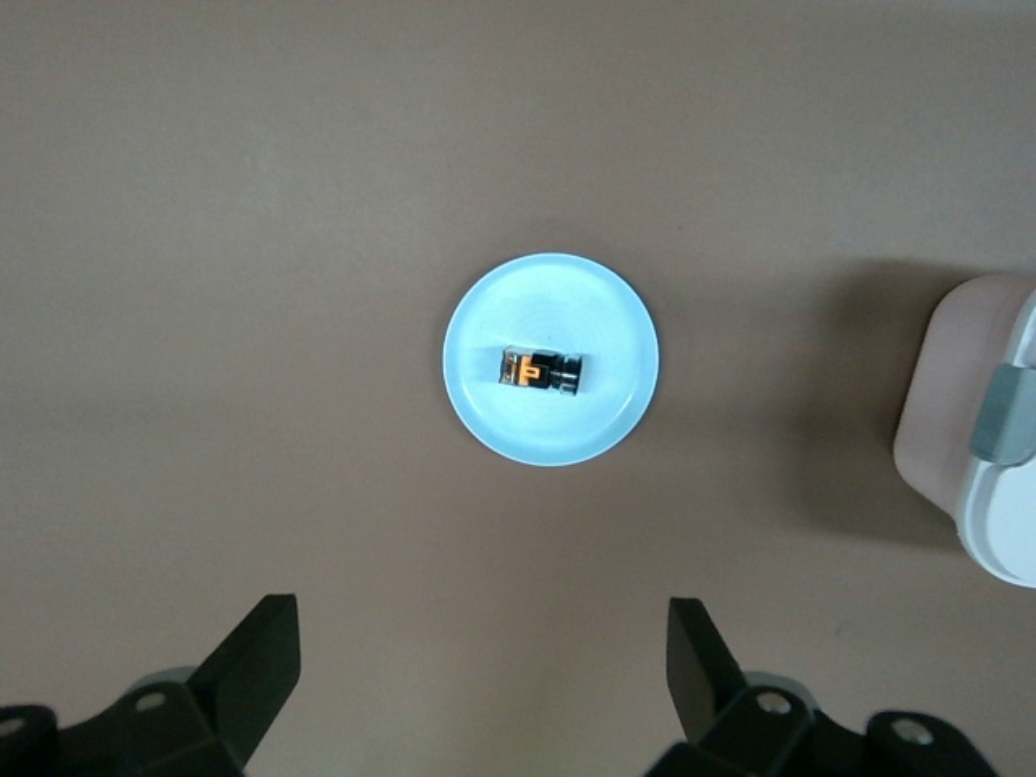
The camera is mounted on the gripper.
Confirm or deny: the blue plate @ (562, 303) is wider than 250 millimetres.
No
